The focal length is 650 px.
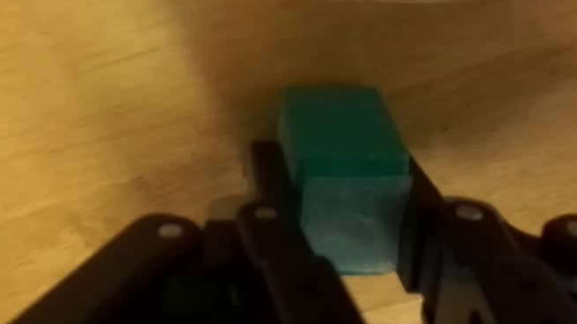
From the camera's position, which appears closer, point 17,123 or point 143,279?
point 143,279

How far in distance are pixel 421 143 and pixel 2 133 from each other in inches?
4.43

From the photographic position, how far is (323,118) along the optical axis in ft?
0.50

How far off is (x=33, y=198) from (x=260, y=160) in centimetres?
7.2

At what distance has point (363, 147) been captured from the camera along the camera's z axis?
142 millimetres

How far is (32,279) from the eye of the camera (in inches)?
7.82

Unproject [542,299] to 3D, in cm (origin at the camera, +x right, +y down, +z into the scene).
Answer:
(3.6, 2.0, 9.9)

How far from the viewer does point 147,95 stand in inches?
6.41

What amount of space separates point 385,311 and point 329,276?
120 millimetres

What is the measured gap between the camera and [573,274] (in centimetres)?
12.2

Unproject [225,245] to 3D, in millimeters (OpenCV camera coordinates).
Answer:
(-12, 16, 125)

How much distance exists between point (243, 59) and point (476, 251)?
0.241 feet

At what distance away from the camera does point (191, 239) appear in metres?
0.12

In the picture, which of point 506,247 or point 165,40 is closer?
point 506,247

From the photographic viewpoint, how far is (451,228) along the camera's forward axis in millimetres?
126

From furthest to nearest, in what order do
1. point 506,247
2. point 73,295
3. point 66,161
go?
point 66,161 > point 506,247 > point 73,295

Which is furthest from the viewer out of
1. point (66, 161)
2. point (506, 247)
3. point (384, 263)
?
point (66, 161)

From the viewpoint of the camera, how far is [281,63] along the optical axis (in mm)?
160

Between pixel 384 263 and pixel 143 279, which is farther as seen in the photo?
pixel 384 263

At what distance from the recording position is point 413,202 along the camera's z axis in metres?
0.14

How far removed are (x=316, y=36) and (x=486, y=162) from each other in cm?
6.1

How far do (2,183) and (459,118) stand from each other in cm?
12.6

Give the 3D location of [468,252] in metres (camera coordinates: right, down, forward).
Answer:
(0.030, 0.015, 0.115)
